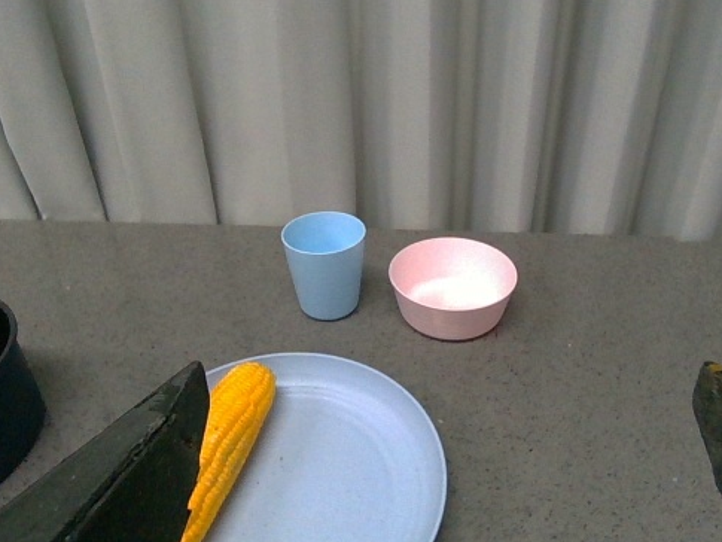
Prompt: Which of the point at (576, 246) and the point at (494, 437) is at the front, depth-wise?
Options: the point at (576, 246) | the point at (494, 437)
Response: the point at (494, 437)

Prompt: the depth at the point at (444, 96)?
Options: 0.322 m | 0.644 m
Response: 0.644 m

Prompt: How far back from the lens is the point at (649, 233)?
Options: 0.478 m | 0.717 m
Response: 0.717 m

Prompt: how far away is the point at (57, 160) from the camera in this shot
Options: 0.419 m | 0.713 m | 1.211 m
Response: 0.713 m

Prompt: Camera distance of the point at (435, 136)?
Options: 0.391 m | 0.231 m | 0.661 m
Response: 0.661 m

